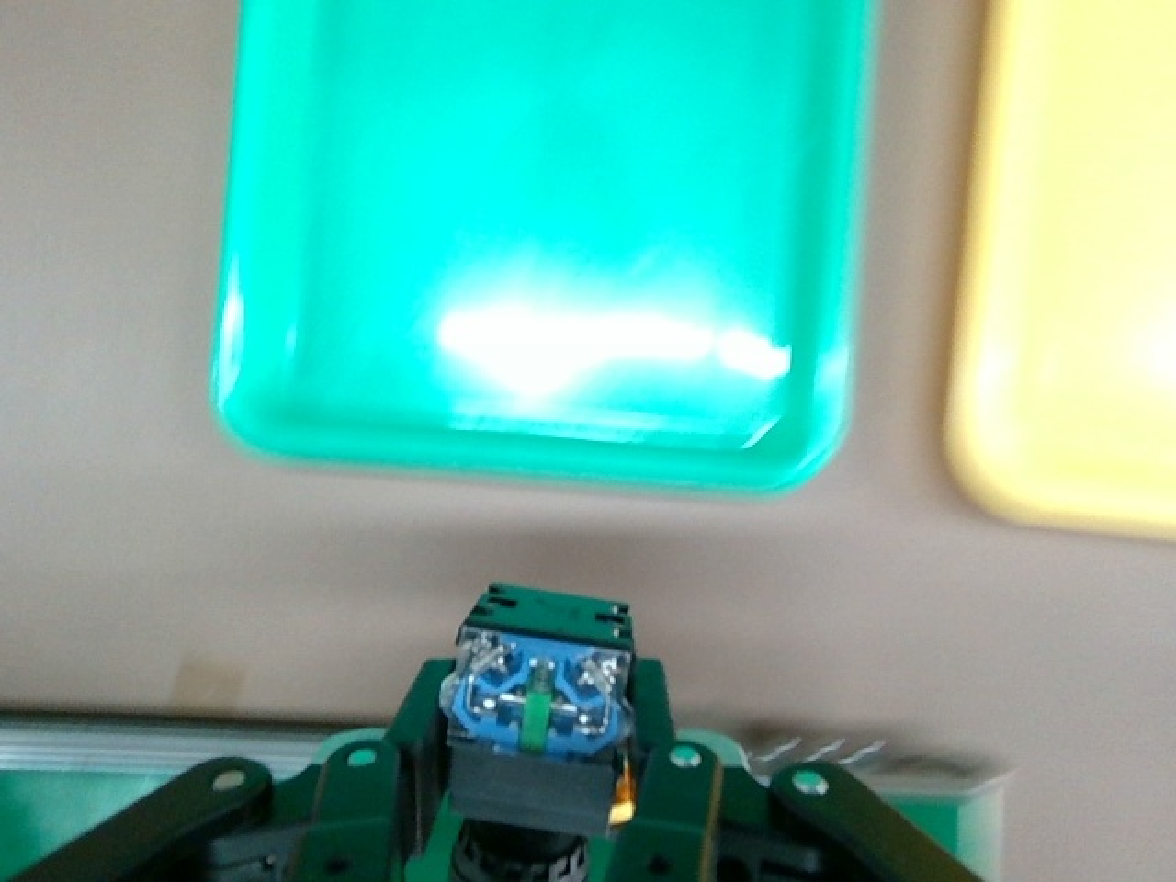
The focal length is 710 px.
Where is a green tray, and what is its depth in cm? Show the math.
Pixel: (541, 237)
Edges: (226, 209), (855, 249)
Span in pixels = sqrt((855 - 226)^2 + (249 - 209)^2) = 630 px
True span: about 25.4 cm
Depth = focal length * true span / span in pixels = 710 * 25.4 / 630 = 28.6 cm
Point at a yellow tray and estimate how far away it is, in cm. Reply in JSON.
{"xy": [1062, 377], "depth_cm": 30.2}
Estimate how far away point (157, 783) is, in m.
0.24
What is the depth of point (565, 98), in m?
0.30
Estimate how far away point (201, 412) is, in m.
0.31
